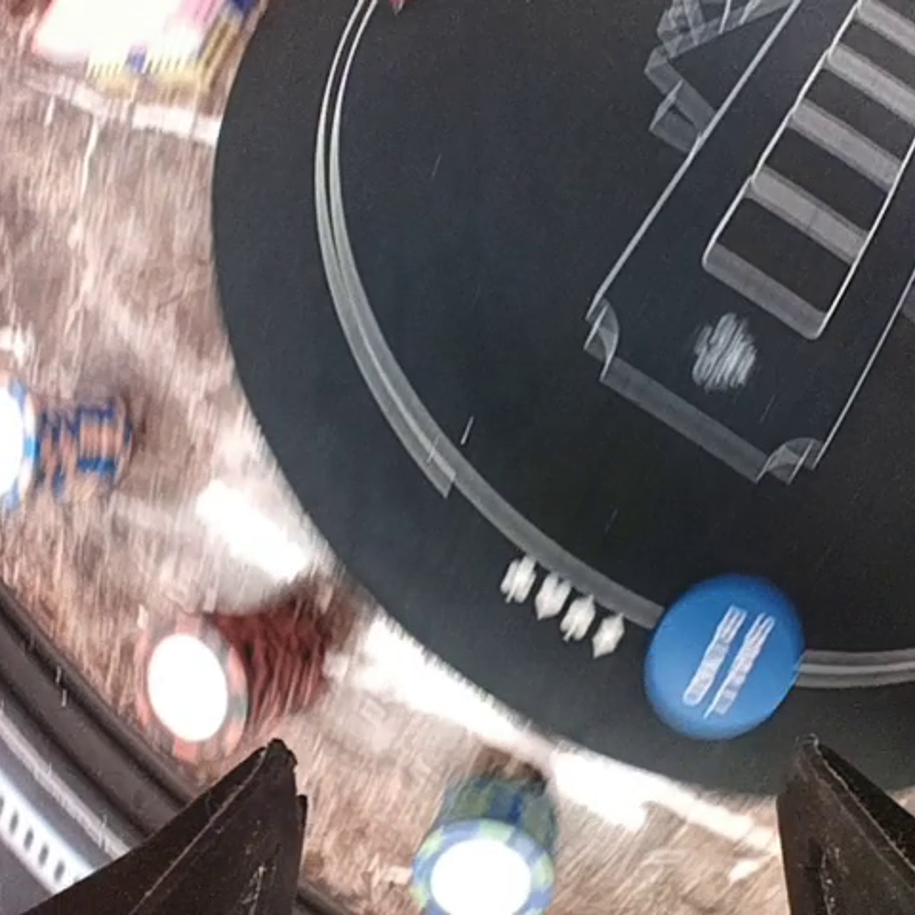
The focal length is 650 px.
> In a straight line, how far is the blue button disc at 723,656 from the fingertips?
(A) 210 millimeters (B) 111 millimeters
B
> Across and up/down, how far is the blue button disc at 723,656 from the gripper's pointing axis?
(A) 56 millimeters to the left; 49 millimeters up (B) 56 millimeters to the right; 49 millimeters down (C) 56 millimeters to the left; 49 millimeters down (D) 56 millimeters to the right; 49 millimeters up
B
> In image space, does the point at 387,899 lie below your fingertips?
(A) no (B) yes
B
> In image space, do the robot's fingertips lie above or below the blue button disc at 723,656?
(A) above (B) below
B
